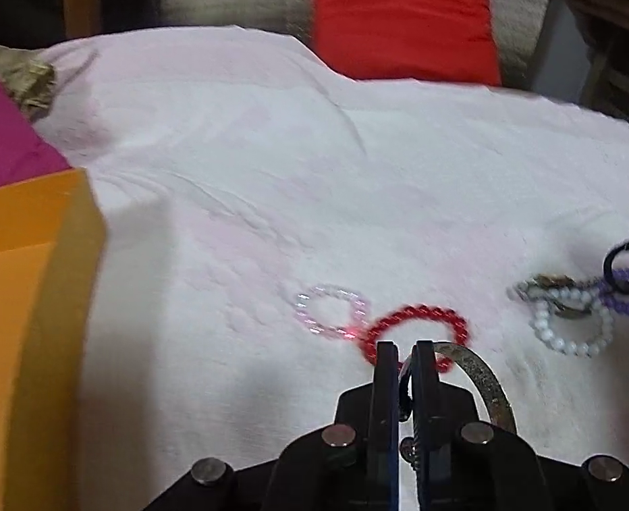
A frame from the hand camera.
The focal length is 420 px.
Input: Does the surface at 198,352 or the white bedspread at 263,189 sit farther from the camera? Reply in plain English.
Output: Probably the white bedspread at 263,189.
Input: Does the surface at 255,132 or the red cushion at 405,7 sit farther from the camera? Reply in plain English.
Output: Probably the red cushion at 405,7.
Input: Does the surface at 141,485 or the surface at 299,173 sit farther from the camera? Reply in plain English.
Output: Probably the surface at 299,173.
